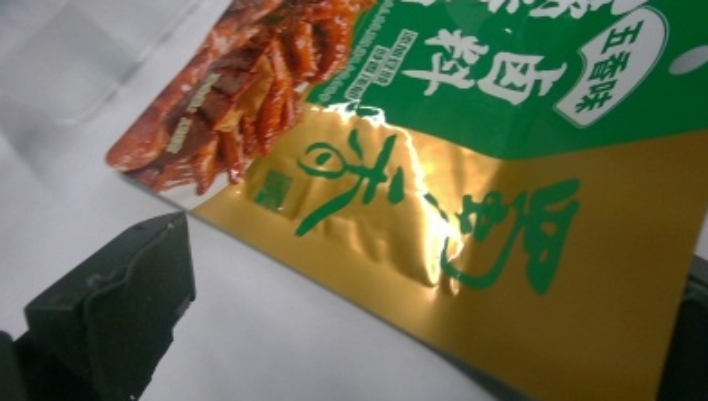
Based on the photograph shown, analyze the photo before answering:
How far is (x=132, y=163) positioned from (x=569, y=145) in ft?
0.589

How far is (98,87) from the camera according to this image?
22.4 centimetres

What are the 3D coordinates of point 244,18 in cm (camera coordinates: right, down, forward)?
(-5.7, -9.4, 20.1)

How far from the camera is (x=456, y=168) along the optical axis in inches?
4.82

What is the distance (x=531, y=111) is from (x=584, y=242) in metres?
0.044

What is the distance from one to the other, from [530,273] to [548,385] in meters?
0.026

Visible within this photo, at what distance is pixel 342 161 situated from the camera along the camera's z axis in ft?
0.455

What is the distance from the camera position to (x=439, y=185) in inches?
4.80

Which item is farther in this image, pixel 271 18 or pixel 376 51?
pixel 271 18

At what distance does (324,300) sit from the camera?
126 millimetres

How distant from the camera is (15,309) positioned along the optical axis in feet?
0.581

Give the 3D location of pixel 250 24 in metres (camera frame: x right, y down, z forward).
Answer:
(-0.052, -0.089, 0.196)

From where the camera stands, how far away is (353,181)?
13.4cm

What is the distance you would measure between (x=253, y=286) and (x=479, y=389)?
0.261 feet

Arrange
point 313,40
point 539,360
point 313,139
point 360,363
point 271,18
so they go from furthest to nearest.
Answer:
1. point 271,18
2. point 313,40
3. point 313,139
4. point 360,363
5. point 539,360

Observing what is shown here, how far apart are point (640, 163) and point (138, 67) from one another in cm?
25.2

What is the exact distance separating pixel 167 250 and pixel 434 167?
8.1 centimetres

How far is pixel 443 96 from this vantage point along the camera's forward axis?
0.134 metres

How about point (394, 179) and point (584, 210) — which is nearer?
point (584, 210)

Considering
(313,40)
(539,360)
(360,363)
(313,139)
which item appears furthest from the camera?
(313,40)

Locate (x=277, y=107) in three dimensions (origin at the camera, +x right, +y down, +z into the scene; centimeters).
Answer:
(-3.1, -3.8, 15.9)

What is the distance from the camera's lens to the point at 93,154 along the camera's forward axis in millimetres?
210

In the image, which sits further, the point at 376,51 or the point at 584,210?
the point at 376,51
